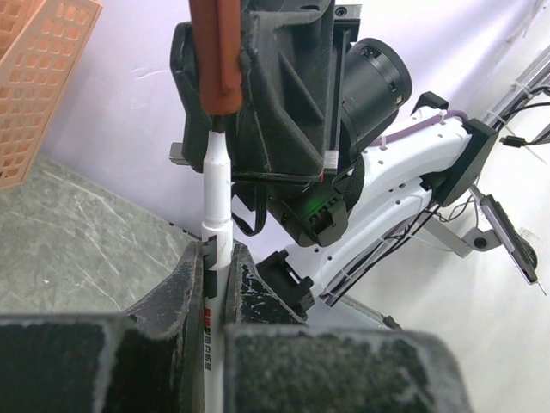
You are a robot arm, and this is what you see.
Find the depth of the spot at [9, 216]. Write numbers in words.
Forty-four centimetres
Is the spot at [357, 289] more remote from the camera than the spot at [280, 173]?
Yes
What's the length of the vector from the spot at [357, 289] to the spot at [85, 173]? Write numbers in words.
Seventy-nine centimetres
distance from camera to the spot at [339, 350]? Write numbers in words.
Three centimetres
I'd like to know the distance between the spot at [490, 236] and the spot at [39, 85]. Write numbers in words.
Eighty-three centimetres
Is it the spot at [39, 85] or the spot at [85, 173] that's closer to the camera?
The spot at [39, 85]
How much distance separates the camera from the spot at [490, 236]? Write numbers in words.
Seventy-nine centimetres
